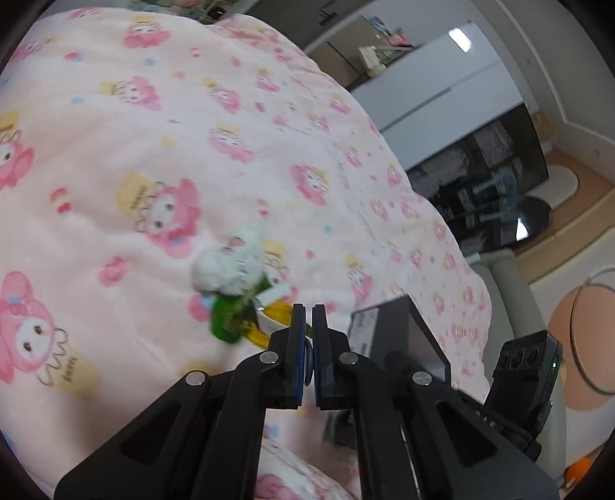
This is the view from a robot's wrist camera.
Looking at this photo, what's the depth of the dark open box near 400,335, in inches? Use a full sentence.
Answer:
In camera coordinates, the dark open box near 400,335 has a depth of 12.2 inches.
whats closer to the camera the dark cabinet near 484,185 or the white plush toy near 227,265
Use a full sentence.
Answer:
For the dark cabinet near 484,185 versus the white plush toy near 227,265, closer to the camera is the white plush toy.
Estimate the distance that separates the pink cartoon blanket near 154,135 and the white plush toy near 227,265. Measure in inches. Use a full sentence.
Answer:
The pink cartoon blanket near 154,135 and the white plush toy near 227,265 sit about 6.7 inches from each other.
What distance separates the spot at 211,108 from the camera, in inches? Use a full sentence.
Answer:
Measured from the camera, the spot at 211,108 is 12.7 inches away.
Camera-to-pink cartoon blanket near 154,135 range, in inches? Use a full sentence.
Answer:
The camera sees the pink cartoon blanket near 154,135 at a depth of 7.8 inches.
camera to the spot at 194,72 distance pls
Measure in inches. Use a full sentence.
Answer:
In this image, the depth of the spot at 194,72 is roughly 11.8 inches.
Give me the depth of the spot at 325,160. Measure in inches. Use a full sentence.
Answer:
The scene depth at the spot at 325,160 is 18.9 inches.
Depth of the spot at 367,121 from the viewer, in inches? Use a full sentence.
Answer:
From the lens, the spot at 367,121 is about 30.3 inches away.
